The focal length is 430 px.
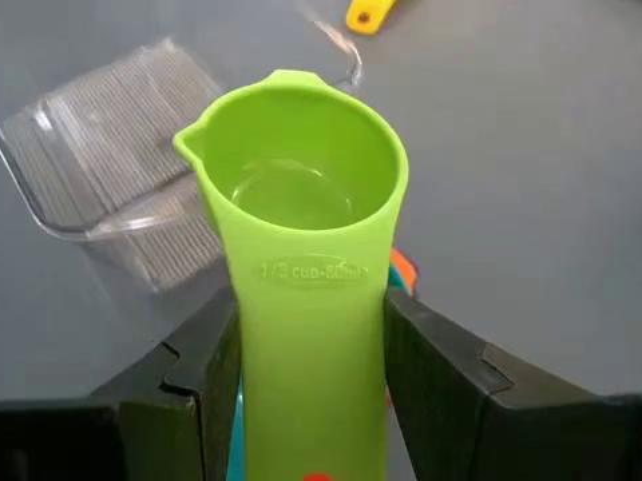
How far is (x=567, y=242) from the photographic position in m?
0.273

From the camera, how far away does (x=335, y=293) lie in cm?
9.7

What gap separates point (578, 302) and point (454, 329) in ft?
0.683

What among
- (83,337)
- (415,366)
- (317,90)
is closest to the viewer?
(415,366)

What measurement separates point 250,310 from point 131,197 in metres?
0.225

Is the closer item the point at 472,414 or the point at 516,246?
the point at 472,414

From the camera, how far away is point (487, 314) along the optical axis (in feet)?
0.826

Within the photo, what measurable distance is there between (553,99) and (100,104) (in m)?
0.336

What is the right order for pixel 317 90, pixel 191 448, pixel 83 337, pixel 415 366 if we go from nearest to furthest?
1. pixel 191 448
2. pixel 415 366
3. pixel 317 90
4. pixel 83 337

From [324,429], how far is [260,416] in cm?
1.5

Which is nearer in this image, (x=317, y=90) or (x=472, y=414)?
(x=472, y=414)

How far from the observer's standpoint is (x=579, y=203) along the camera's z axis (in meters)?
0.285

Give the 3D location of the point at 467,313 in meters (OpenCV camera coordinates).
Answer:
(0.081, 0.041, 0.252)

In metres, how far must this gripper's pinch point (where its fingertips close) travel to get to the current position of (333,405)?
0.022

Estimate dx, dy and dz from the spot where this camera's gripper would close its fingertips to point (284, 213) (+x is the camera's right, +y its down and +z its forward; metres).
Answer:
(-0.011, -0.027, 0.019)

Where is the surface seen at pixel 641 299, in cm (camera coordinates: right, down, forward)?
(17.6, 3.3, 25.6)

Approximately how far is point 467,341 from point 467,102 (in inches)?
11.17

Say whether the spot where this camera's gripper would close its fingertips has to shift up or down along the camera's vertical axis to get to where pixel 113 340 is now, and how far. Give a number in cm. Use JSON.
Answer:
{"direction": "down", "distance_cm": 3.9}

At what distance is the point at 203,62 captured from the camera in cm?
34.8

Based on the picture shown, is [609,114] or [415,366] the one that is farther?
[609,114]

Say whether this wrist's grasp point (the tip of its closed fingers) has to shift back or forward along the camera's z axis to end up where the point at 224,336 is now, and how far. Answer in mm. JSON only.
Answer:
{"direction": "back", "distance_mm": 31}

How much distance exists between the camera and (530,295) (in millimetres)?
257

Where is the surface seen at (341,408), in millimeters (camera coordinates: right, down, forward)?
(4, 37, 97)

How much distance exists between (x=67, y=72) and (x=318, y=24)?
214 mm

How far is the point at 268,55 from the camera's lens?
13.83 inches

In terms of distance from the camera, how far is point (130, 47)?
0.358m

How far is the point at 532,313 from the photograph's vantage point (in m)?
0.252
